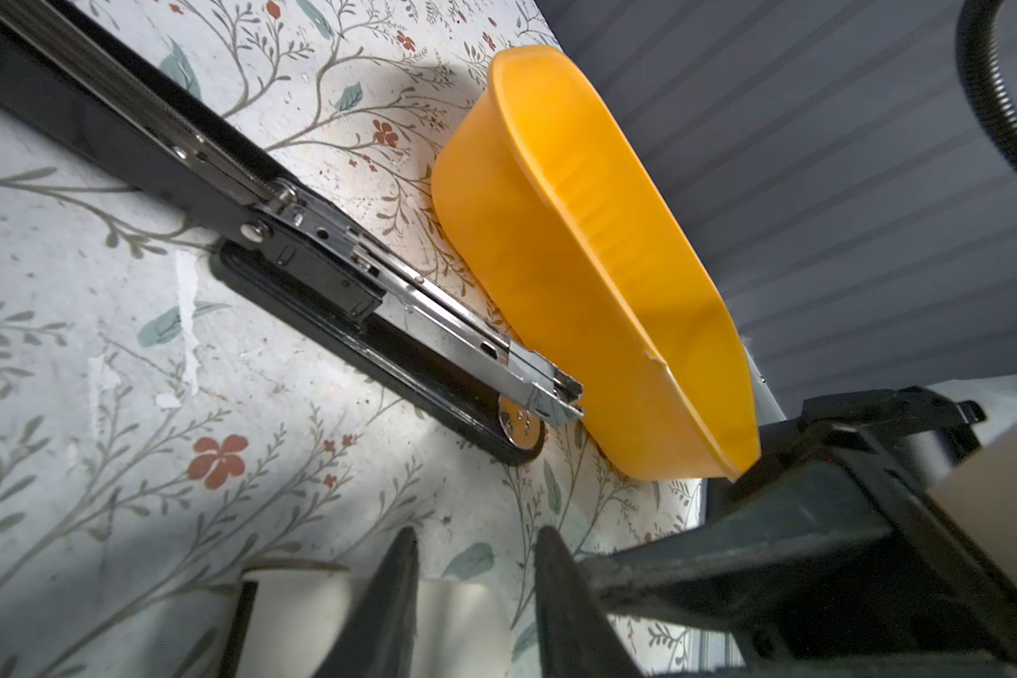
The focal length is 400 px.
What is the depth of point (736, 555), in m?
0.099
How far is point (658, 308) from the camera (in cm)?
31.9
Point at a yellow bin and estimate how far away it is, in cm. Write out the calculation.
Location: (562, 229)
Endpoints: (480, 97), (718, 476)
Size in the image = √((718 - 480)² + (476 - 97)²) = 448 px
True size ≈ 20.1 cm
Distance = focal length · true size / size in the image = 400 · 20.1 / 448 = 17.9 cm
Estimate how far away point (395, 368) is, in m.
0.152
